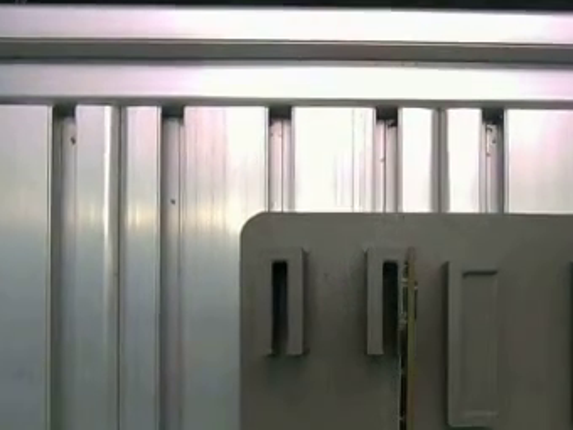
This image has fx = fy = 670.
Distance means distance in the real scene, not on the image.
What's the spatial distance between pixel x=319, y=123 and pixel x=452, y=287? Tell me briefly.
Answer: About 7.9 cm apart.
Which is nearer to the camera, would you say: pixel x=452, y=287 or pixel x=300, y=17? Tell me briefly.
Answer: Pixel x=452, y=287 is closest.
What is the depth value of pixel x=122, y=144? Tell me briefly.
Answer: The depth is 26.0 cm.
